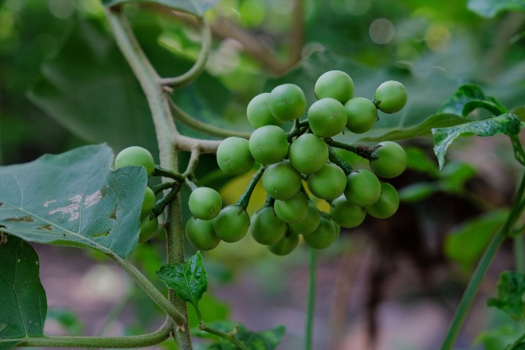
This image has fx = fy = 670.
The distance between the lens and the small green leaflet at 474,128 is 22.8 centimetres.
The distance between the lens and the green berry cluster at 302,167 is 21.4 centimetres.
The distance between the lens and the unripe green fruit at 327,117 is 21.3 centimetres.
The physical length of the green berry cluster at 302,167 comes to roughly 8.7 centimetres.
